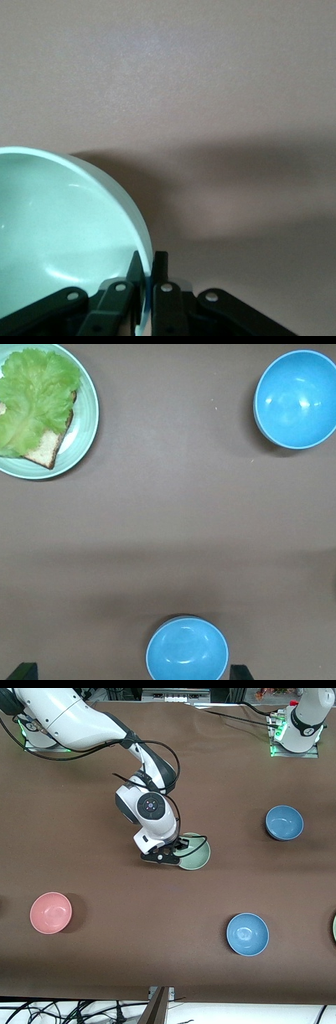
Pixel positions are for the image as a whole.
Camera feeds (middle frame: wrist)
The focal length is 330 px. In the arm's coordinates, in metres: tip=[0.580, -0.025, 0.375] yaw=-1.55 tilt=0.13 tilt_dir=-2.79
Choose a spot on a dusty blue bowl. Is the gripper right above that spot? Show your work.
Dusty blue bowl: at (186, 653)
Where the gripper would land: (140, 539)
Error right in the picture ≈ 0.075 m
Error up in the picture ≈ -0.205 m
Picture right, in the arm's axes = (cos(yaw), sin(yaw)) = (cos(-1.55), sin(-1.55)) = (0.021, -1.000)
Picture up, in the arm's axes = (-sin(yaw), cos(yaw)) = (1.000, 0.021)
Move = error right * picture right + error up * picture up = 0.075 * (0.021, -1.000) + (-0.205) * (1.000, 0.021) = (-0.203, -0.079) m
Goal = tip + move = (0.580, -0.025) + (-0.203, -0.079) = (0.377, -0.104) m
Distance to move = sqrt((-0.203)^2 + (-0.079)^2) = 0.218 m
Lined up (within 0.02 m)? 0.218 >= 0.02, so no
